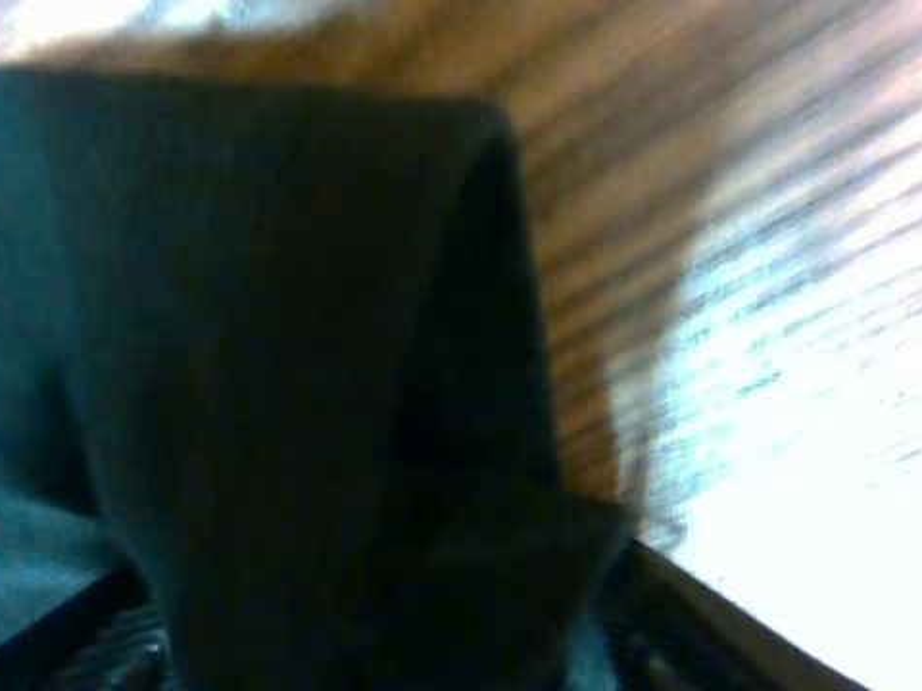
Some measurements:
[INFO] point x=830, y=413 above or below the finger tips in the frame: above
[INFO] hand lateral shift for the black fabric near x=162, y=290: 1 inch to the left
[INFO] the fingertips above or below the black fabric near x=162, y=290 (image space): below
